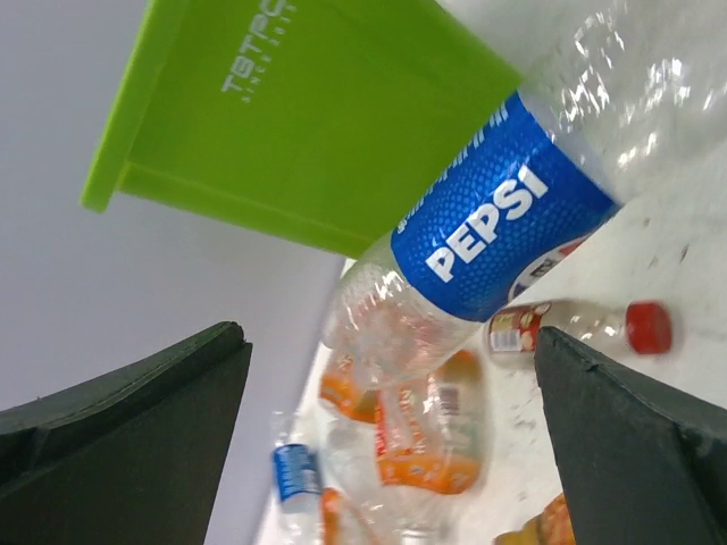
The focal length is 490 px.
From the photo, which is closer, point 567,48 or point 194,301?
point 567,48

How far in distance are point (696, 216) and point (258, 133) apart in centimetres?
34.3

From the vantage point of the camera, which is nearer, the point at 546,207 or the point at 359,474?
the point at 546,207

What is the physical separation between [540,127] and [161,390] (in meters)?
0.132

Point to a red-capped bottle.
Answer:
[578, 327]

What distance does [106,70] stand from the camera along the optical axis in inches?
25.32

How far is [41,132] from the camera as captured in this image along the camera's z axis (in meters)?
0.619

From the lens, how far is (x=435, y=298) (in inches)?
7.53

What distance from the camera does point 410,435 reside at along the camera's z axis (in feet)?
1.625

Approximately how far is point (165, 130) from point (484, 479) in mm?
405

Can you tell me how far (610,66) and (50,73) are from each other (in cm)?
67.3

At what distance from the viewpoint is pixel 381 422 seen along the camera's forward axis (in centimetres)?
53.4

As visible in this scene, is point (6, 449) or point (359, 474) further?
point (359, 474)

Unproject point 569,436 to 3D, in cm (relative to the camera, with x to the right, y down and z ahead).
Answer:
(5.0, 4.0, 11.4)

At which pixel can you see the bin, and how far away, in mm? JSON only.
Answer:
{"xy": [302, 126], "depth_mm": 390}

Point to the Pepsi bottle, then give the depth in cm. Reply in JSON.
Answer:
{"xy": [500, 221], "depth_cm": 16.8}

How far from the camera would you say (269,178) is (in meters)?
0.416

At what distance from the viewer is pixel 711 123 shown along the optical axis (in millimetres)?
135

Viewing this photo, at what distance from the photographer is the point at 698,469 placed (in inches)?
2.37

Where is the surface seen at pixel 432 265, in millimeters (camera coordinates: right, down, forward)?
(27, -3, 187)
